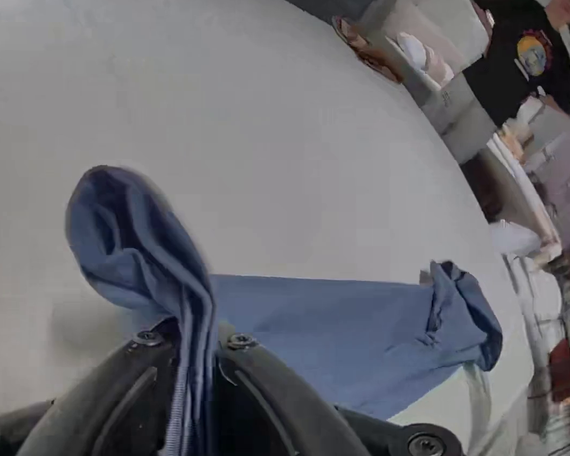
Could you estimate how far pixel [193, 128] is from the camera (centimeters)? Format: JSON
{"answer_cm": 32.4}
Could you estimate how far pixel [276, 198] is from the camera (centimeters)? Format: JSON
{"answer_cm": 34.2}
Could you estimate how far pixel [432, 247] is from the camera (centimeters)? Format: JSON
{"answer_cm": 52.1}
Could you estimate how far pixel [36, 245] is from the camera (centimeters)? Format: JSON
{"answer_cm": 17.0}
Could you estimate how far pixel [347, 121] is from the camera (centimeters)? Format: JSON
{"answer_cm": 58.4}
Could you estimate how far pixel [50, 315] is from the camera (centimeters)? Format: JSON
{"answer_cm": 15.6}
